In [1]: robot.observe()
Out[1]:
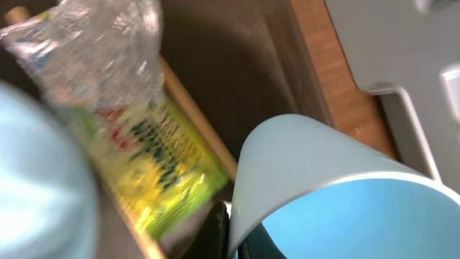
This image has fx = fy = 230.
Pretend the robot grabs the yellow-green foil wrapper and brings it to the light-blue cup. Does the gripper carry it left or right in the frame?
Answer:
right
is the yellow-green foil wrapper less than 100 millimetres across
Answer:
yes
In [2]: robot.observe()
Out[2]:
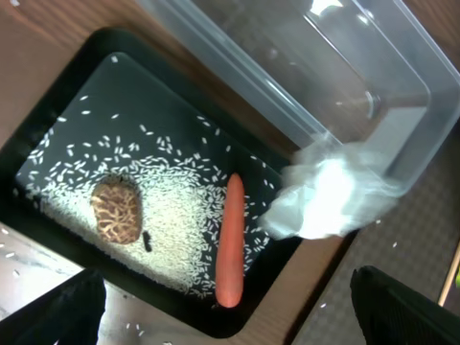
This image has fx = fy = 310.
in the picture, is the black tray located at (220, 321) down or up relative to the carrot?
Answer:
down
